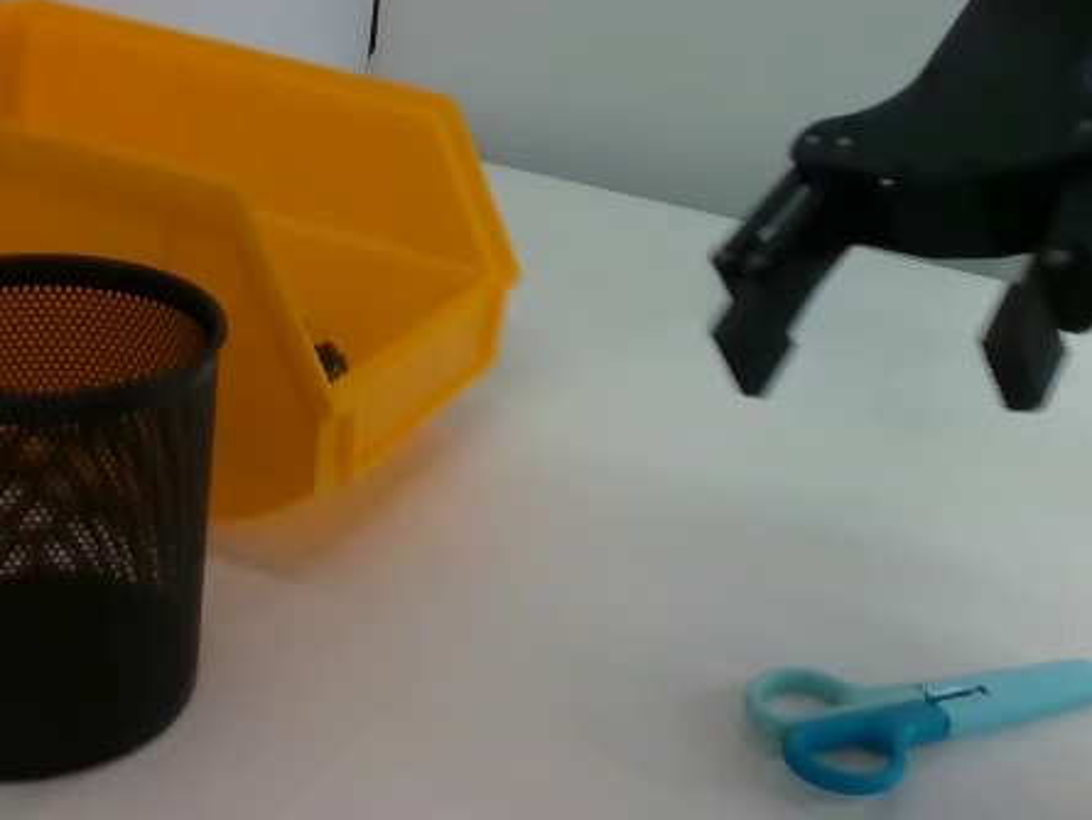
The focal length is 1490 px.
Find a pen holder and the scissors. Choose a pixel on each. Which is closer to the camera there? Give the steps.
Pen holder: pixel (45, 529), depth ≈ 34.3 cm
Scissors: pixel (916, 727), depth ≈ 42.4 cm
Compare the depths: 34.3 < 42.4
Closer to the camera: pen holder
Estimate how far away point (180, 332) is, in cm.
39.3
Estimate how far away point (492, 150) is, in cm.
91.6
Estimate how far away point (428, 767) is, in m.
0.39
